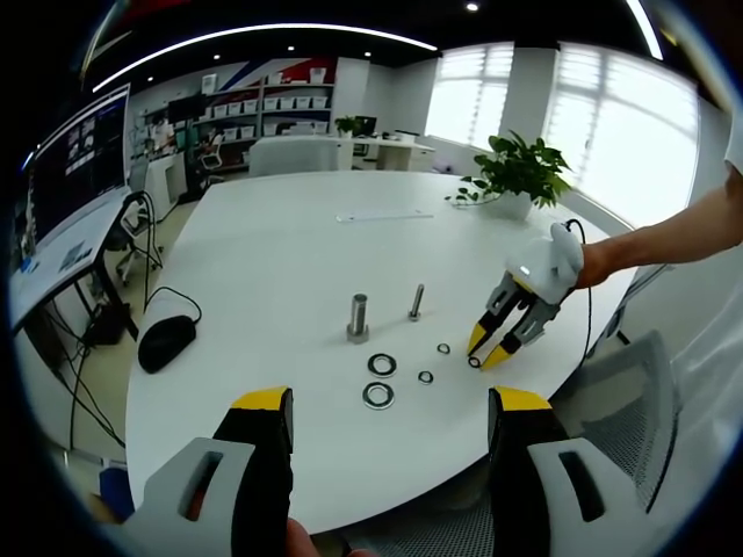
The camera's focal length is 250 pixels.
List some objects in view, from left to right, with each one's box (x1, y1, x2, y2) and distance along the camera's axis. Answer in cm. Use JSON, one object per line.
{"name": "green potted plant", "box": [334, 116, 360, 138], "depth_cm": 281.2}
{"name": "large metal bolt", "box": [346, 294, 369, 343], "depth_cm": 31.7}
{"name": "green potted plant", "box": [446, 130, 570, 219], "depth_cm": 79.2}

